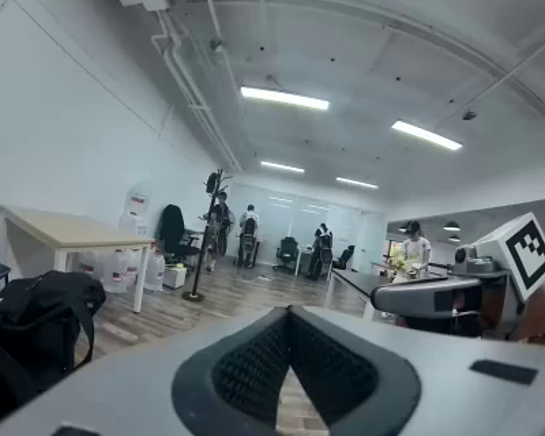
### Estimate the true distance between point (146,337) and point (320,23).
381.8 cm

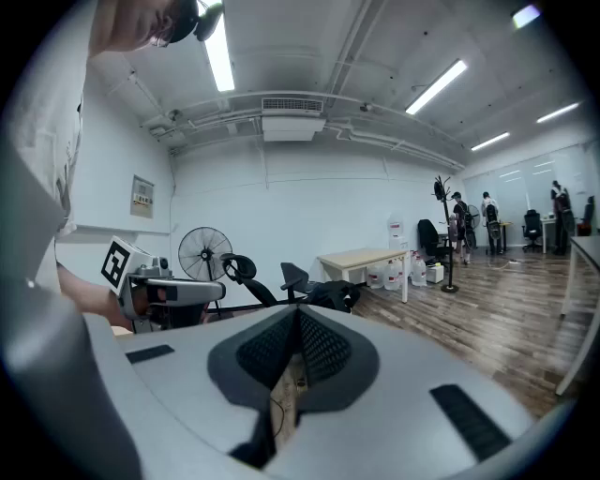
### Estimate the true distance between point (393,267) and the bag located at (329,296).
188.7 cm

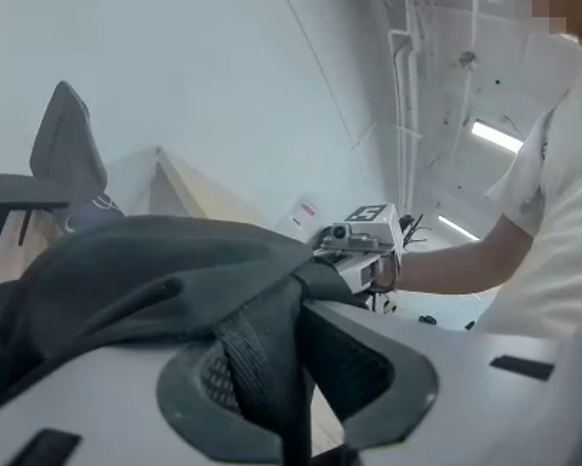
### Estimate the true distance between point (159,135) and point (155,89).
28.5 cm

